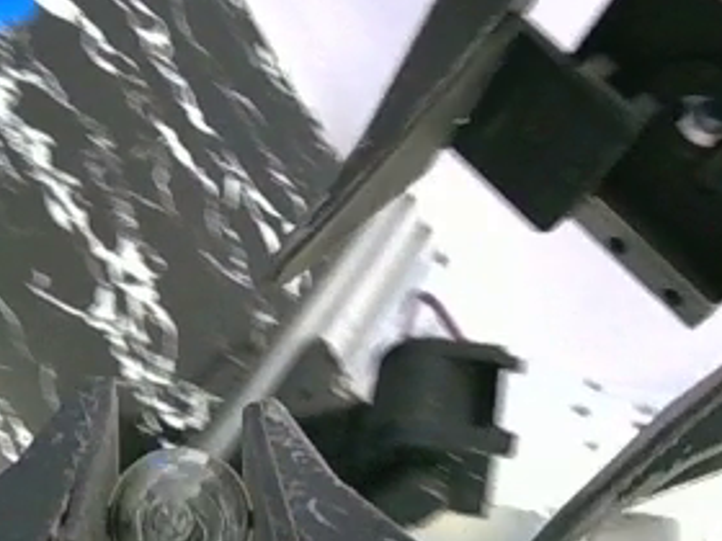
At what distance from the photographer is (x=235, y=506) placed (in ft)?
0.421

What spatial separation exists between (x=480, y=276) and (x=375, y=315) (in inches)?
6.04

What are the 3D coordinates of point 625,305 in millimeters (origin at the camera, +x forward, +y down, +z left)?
(830, 28, -204)

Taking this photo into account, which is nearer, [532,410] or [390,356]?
[532,410]

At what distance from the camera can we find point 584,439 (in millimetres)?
492

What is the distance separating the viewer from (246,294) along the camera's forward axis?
24.36 inches

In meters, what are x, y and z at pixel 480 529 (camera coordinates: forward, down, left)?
(0.773, 0.194, -0.087)

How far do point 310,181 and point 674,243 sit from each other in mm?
453

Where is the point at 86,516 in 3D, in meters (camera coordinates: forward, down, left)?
(0.090, 0.023, 0.025)

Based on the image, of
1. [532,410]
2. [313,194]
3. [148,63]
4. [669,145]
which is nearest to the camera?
[669,145]

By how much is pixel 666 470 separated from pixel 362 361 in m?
0.474

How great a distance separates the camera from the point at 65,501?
0.094 meters

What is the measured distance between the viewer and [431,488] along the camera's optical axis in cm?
49.4

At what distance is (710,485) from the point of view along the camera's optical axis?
1.582 feet

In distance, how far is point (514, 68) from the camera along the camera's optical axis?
273 mm

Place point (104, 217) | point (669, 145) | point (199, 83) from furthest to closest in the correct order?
point (199, 83)
point (104, 217)
point (669, 145)

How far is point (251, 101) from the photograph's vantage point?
0.682m

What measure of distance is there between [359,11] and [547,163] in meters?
0.505

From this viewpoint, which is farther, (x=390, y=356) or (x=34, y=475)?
(x=390, y=356)

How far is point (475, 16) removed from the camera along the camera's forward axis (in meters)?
0.243

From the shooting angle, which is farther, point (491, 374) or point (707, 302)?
point (491, 374)

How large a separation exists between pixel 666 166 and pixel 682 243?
0.074 feet

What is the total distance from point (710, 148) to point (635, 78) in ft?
0.082
